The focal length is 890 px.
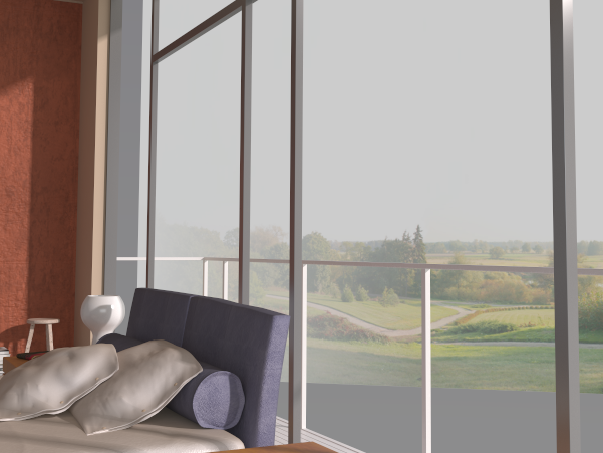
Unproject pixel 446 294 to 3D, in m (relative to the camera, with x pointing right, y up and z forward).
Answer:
(3.72, -1.74, 22.77)

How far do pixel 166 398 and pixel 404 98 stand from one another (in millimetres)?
20806

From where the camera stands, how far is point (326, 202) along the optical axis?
23.6m

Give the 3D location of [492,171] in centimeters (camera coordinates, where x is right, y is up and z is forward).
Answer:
(487, 141, 2258)

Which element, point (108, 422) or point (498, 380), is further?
point (498, 380)

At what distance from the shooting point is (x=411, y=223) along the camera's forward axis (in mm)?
23026

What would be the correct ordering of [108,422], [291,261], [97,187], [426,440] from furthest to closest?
[97,187] > [426,440] > [291,261] > [108,422]

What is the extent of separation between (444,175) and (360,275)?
341 cm

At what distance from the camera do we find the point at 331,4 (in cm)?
2370

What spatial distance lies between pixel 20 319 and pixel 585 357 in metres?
17.7

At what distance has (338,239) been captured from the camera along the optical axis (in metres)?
23.5

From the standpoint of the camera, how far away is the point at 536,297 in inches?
876

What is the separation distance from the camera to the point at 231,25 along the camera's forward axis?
24.3 m

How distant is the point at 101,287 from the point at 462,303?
17.0 meters

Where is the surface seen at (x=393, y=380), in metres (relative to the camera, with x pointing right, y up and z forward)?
(2.37, -3.93, 23.05)

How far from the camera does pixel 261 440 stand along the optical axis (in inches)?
114

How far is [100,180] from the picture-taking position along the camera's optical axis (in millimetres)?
6695

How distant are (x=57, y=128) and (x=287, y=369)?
17.3 meters

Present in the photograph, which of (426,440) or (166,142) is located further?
(166,142)

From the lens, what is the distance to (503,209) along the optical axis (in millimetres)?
22483

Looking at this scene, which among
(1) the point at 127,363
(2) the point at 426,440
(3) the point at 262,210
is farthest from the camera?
(3) the point at 262,210

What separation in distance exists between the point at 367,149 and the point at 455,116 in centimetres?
243

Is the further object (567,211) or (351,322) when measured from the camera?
(351,322)
